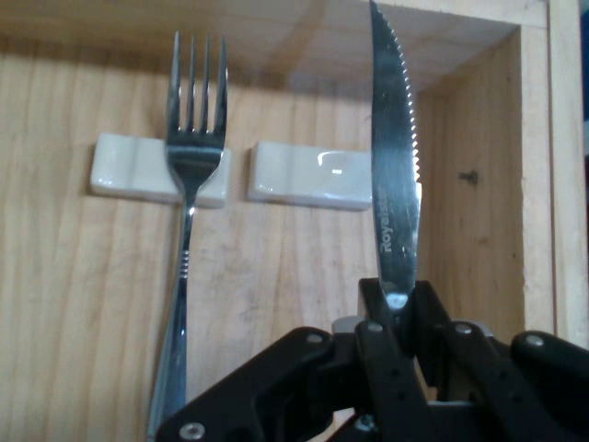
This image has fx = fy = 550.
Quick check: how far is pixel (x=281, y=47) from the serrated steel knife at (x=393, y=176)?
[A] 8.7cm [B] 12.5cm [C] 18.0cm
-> [C] 18.0cm
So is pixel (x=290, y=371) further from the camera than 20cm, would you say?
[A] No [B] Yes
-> [A] No
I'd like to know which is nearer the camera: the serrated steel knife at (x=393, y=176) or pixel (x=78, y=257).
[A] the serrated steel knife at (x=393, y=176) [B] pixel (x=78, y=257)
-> [A] the serrated steel knife at (x=393, y=176)
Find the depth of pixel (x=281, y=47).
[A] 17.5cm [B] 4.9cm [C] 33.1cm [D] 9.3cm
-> [C] 33.1cm
